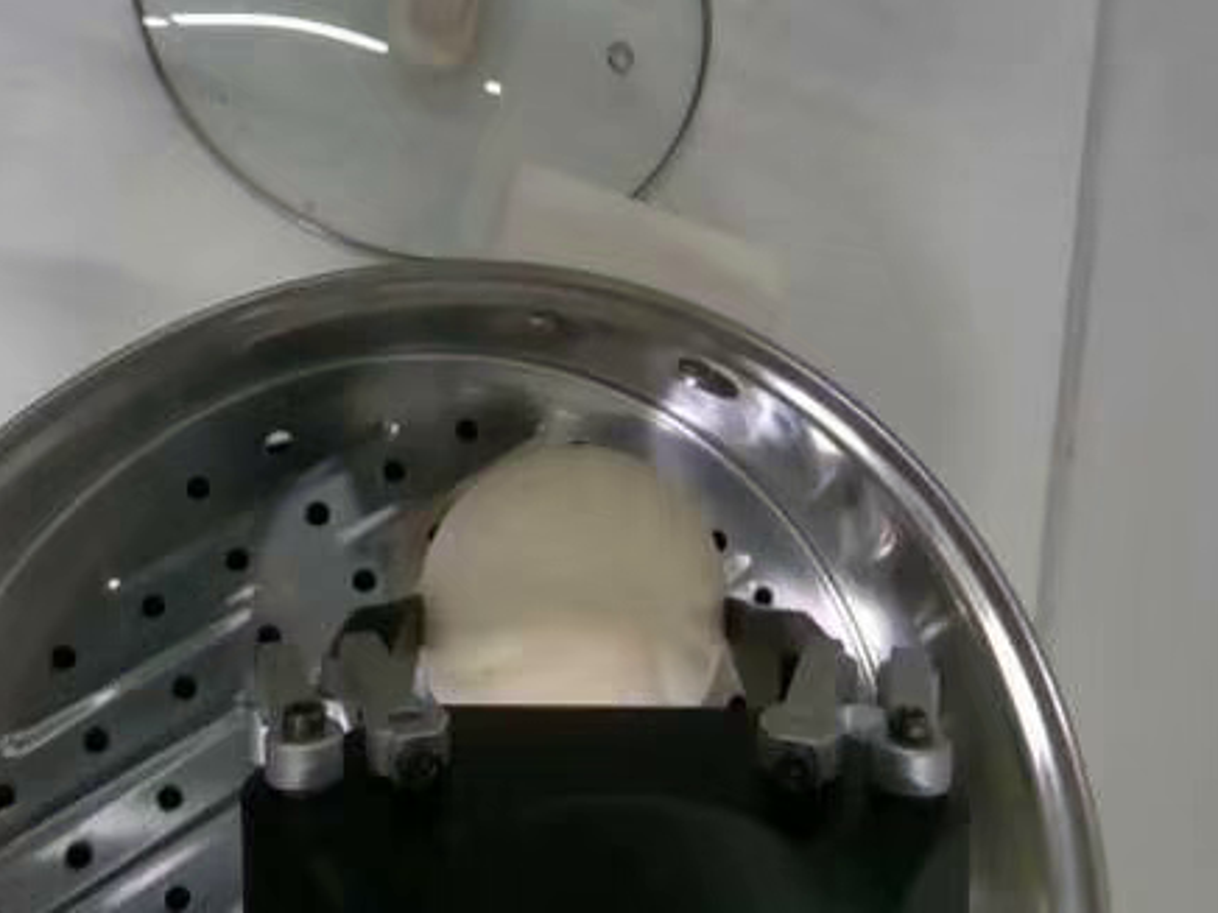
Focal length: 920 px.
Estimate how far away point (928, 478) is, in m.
0.222
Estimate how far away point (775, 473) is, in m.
0.242
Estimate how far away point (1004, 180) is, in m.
0.509
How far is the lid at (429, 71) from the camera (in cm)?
44.3
